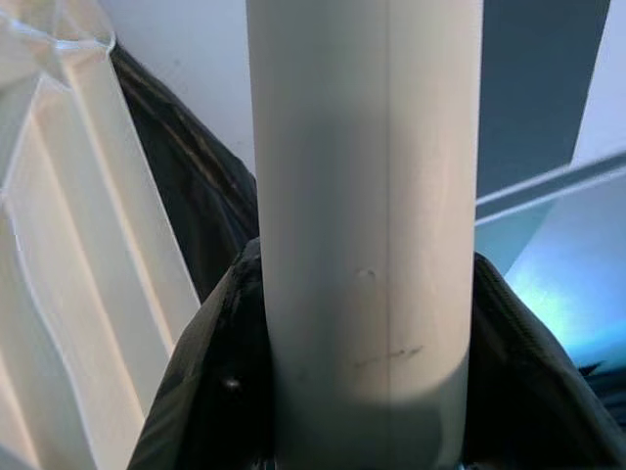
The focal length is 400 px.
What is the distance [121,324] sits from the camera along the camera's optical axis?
0.211 metres

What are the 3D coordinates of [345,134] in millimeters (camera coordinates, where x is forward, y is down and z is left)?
(54, -13, -4)

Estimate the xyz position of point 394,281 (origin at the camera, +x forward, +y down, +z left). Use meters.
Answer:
(0.055, 0.007, -0.011)

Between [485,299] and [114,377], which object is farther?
[114,377]

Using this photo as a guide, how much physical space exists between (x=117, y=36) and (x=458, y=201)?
0.319m

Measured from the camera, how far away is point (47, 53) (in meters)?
0.269

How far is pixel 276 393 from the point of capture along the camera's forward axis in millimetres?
63

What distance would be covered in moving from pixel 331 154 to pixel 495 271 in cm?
3.8

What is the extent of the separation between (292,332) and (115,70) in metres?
0.321

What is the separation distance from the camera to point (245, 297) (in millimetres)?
67

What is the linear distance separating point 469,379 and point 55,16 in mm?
330

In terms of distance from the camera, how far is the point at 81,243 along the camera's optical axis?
0.700ft

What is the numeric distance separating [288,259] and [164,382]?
2.5 centimetres

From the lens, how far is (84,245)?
0.214m

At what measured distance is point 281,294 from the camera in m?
0.061

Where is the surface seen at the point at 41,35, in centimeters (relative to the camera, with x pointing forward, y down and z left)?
(26.4, -13.3, 18.6)

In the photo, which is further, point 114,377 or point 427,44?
point 114,377

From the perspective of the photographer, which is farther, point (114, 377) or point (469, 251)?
point (114, 377)

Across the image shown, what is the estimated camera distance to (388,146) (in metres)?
0.054

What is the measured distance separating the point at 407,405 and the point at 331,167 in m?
0.035

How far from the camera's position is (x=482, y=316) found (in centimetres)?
6.4
